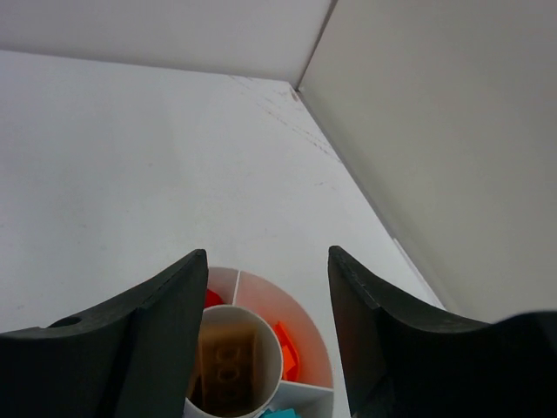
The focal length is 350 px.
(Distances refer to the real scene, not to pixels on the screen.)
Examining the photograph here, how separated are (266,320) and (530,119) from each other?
0.323 m

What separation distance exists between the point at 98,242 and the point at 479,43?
46.0 centimetres

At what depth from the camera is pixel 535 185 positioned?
34.0 cm

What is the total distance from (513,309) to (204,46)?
1.970 feet

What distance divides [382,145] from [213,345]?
41.5 centimetres

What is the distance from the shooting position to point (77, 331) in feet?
0.213

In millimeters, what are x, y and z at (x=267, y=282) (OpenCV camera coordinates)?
(-10, 54, 259)

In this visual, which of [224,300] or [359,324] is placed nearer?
[359,324]

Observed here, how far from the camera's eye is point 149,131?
0.470 metres

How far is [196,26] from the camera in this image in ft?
1.878

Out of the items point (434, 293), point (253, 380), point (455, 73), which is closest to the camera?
point (253, 380)

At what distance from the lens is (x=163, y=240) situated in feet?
1.191

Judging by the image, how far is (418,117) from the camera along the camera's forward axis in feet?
1.514

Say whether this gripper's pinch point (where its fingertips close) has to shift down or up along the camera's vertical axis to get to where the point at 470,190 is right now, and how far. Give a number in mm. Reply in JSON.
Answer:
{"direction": "up", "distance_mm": 44}

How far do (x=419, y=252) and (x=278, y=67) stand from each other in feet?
1.471

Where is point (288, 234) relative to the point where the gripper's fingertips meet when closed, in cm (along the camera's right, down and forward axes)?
(1.5, 0.9, 27.5)

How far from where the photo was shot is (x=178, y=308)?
0.106 metres

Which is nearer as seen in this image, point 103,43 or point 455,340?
point 455,340

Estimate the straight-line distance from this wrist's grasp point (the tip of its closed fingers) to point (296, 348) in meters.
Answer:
0.136

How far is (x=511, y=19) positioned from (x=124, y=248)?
18.06 inches

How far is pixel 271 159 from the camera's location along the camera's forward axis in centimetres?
51.1

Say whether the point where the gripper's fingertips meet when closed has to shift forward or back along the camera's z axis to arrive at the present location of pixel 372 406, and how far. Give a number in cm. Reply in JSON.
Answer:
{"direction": "back", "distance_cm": 6.7}

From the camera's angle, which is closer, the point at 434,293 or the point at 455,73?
the point at 455,73

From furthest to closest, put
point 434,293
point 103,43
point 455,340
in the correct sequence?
point 103,43 > point 434,293 > point 455,340

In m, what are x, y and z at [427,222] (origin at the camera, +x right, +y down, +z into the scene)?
(0.197, 0.015, 0.459)

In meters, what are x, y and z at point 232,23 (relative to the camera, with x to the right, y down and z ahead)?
(-0.082, -0.324, 0.590)

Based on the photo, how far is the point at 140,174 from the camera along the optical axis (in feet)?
1.361
